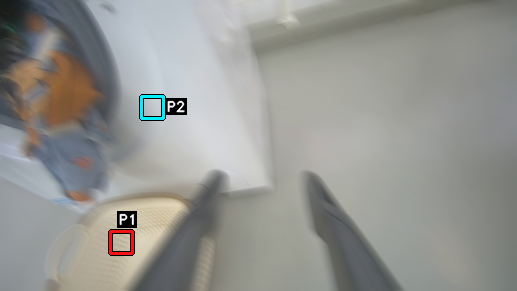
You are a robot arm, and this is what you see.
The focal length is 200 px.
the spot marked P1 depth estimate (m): 0.465
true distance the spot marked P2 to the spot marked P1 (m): 0.381
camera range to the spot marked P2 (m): 0.289
